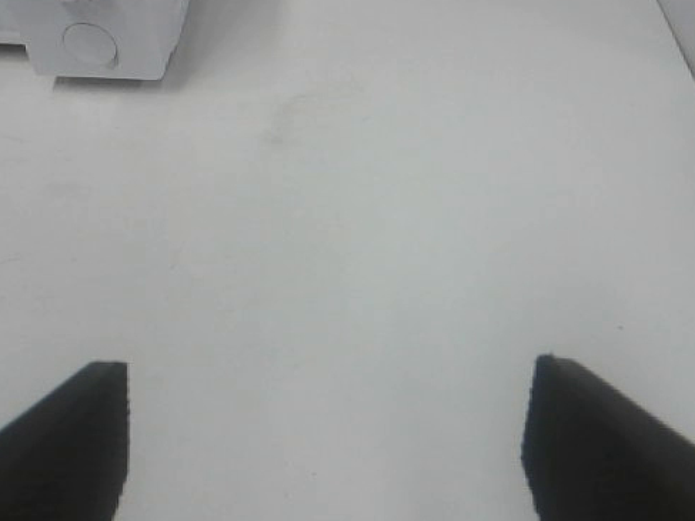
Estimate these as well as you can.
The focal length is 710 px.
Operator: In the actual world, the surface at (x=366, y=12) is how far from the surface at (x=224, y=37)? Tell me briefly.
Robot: Taking depth into account, the surface at (x=366, y=12) and the surface at (x=224, y=37) are 4.8 inches apart.
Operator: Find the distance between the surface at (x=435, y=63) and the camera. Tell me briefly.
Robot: The surface at (x=435, y=63) sits 21.7 inches from the camera.
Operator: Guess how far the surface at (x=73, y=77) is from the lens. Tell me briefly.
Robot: Seen from the camera, the surface at (x=73, y=77) lies at a depth of 20.5 inches.
